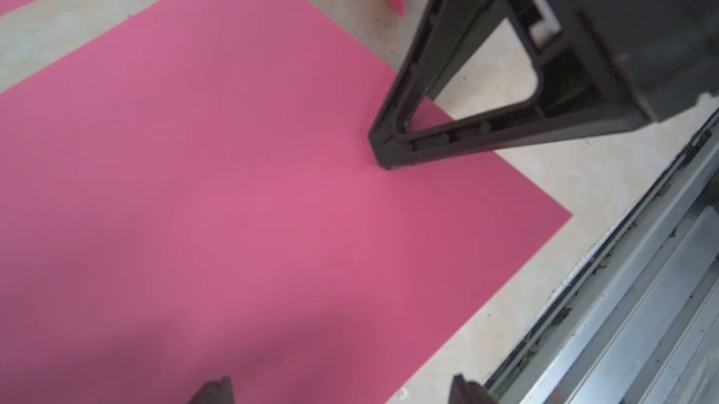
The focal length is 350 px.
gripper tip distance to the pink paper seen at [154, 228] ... 9 centimetres
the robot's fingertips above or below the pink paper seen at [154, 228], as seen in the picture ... below
